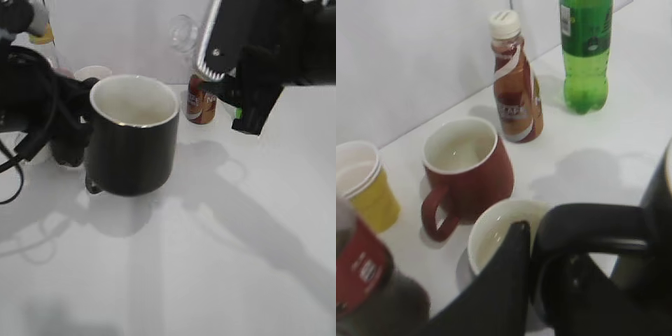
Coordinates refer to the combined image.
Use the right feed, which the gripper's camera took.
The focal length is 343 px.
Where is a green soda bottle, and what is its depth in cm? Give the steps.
Pixel: (587, 49)
Edges: (563, 57), (608, 57)
Span in the image = 608 - 563 = 45 px
Physical span: about 5.5 cm
Distance from the camera = focal length * physical span / span in the image = 343 * 5.5 / 45 = 41.9 cm
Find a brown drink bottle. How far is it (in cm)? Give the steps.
Pixel: (516, 84)
Edges: (494, 81), (533, 72)
Span in the image = sqrt((533 - 494)^2 + (81 - 72)^2) = 40 px
Physical span: about 4.7 cm
Distance from the camera = focal length * physical span / span in the image = 343 * 4.7 / 40 = 40.3 cm
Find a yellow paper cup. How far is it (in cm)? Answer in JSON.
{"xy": [357, 185], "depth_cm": 33.1}
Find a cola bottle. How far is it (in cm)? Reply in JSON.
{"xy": [350, 281], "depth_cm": 20.1}
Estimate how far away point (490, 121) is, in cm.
49.2
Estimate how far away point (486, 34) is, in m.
0.50
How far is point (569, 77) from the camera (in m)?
0.46
